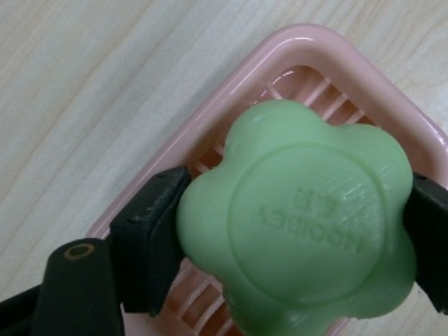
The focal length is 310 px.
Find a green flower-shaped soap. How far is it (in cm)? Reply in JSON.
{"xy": [298, 226], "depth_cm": 7.3}
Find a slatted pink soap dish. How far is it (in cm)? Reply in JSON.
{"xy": [354, 77], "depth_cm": 11.4}
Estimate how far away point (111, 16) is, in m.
0.134
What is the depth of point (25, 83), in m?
0.132
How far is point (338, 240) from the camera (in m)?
0.073
